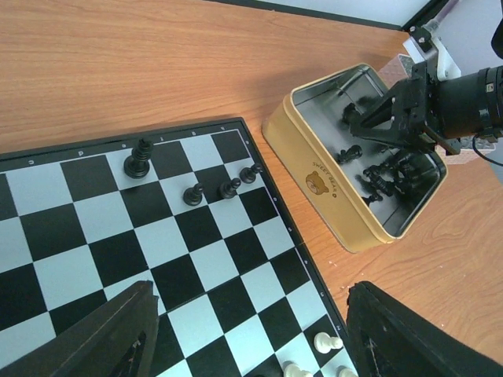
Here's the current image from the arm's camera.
How far sideways must you move the gripper to be aligned with the board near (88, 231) (centimetres)? Use signs: + is right.
-11.2
How far ahead, along the approach direction, is the board from the gripper fingers (centimetres)?
10.5
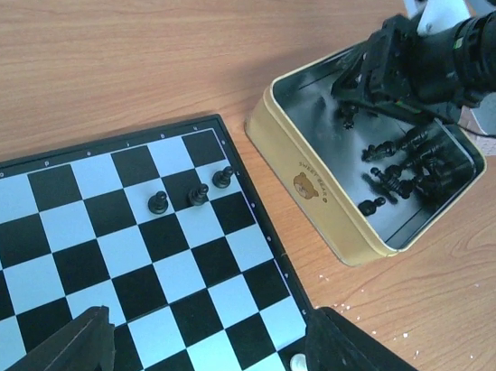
How far sideways must you move the gripper to be aligned with the board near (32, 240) (centimetres)? Use signs: + is right.
-12.3
How far ahead, along the approach direction, is the board from the gripper fingers (centimetres)?
13.7
